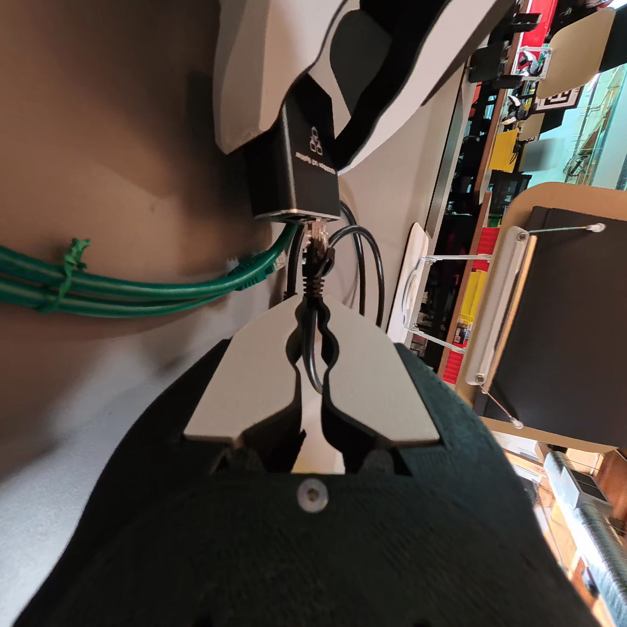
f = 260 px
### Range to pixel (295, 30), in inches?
I'd say 2.9 in.

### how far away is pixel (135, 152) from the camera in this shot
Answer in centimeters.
Roughly 9.1 cm.

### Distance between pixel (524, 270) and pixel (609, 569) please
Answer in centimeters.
About 448.9 cm, straight-line.

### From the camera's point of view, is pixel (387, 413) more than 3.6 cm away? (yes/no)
yes

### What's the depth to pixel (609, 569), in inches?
It's about 105.6 in away.

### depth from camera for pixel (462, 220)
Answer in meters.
Roughly 1.699 m from the viewpoint.

